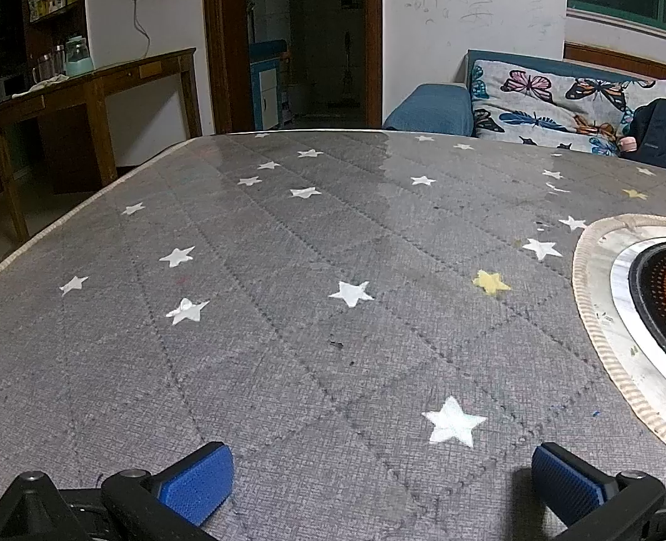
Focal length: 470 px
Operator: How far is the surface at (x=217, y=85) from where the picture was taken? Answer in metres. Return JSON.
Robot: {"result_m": 2.146}
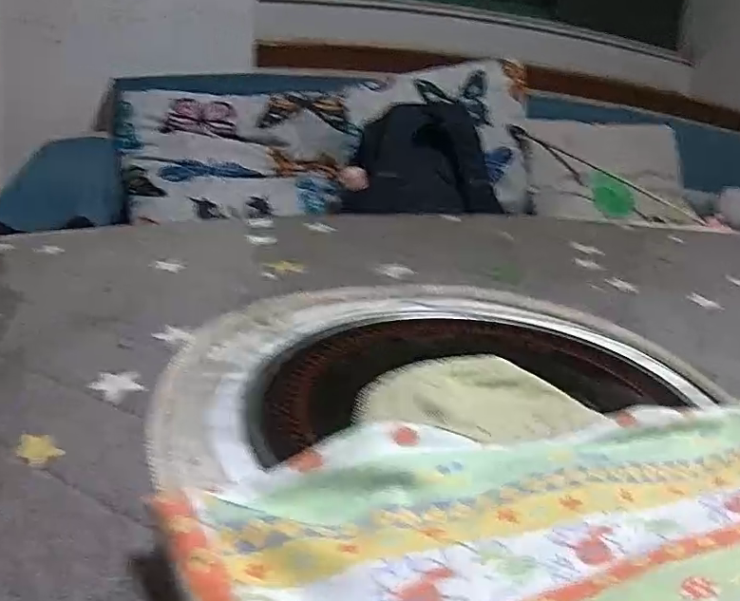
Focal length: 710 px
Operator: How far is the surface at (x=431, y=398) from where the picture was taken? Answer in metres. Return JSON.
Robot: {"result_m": 0.299}
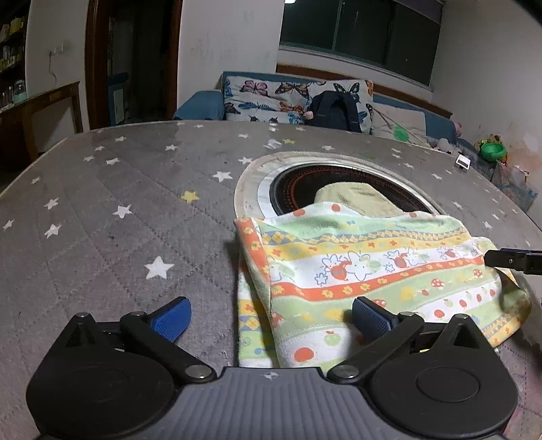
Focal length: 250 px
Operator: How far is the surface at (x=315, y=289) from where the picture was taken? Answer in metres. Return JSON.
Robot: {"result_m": 0.164}
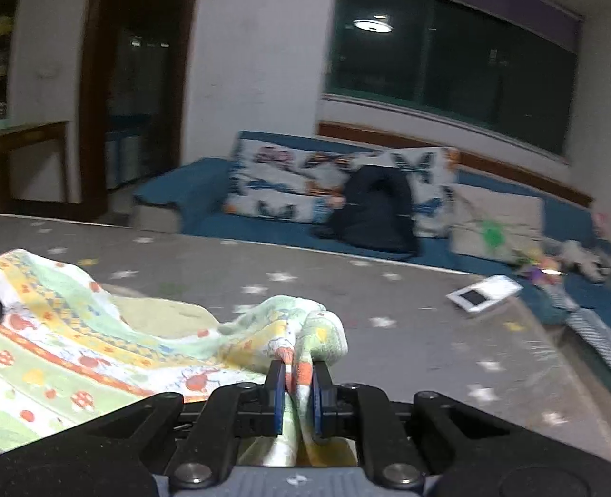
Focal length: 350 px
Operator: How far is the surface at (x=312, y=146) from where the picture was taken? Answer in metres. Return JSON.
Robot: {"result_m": 1.757}
